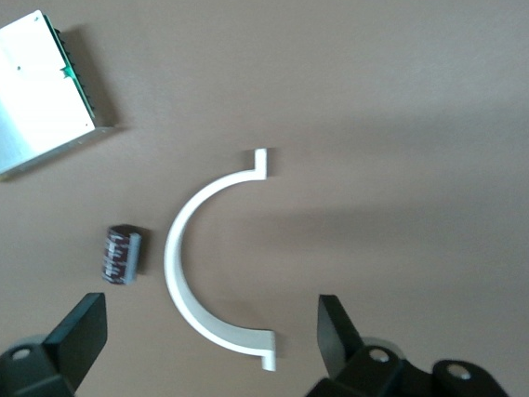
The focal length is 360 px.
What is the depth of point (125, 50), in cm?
31.2
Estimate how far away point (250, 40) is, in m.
0.303
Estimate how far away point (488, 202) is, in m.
0.308
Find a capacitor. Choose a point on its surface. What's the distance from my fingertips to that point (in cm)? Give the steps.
Where the fingertips would meet: pixel (211, 314), depth ≈ 16.4 cm
Capacitor: pixel (121, 254), depth ≈ 31.2 cm
Ahead = object depth - fingertip depth = 31.2 - 16.4 = 14.8 cm
Right of the fingertips ≈ -8.8 cm
Down from the fingertips ≈ 0.4 cm
Total distance = √(ahead² + right² + down²) = √(14.8² + (-8.8)² + 0.4²) = 17.2 cm
